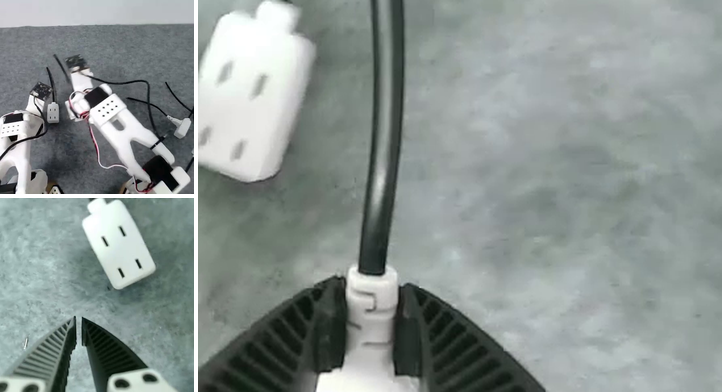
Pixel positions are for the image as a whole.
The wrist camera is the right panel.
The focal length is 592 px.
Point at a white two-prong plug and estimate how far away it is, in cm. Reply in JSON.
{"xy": [366, 381], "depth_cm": 12.8}
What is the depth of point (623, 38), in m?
0.197
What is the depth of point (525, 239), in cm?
20.6
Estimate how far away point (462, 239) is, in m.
0.208
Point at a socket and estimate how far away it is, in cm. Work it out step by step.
Location: (249, 99)
Edges: (223, 174), (276, 0)
Size in the image = √((276 − 223)² + (174 − 0)²) = 182 px
Real size ≈ 5.9 cm
Depth = focal length × real size / size in the image = 592 × 5.9 / 182 = 19.2 cm
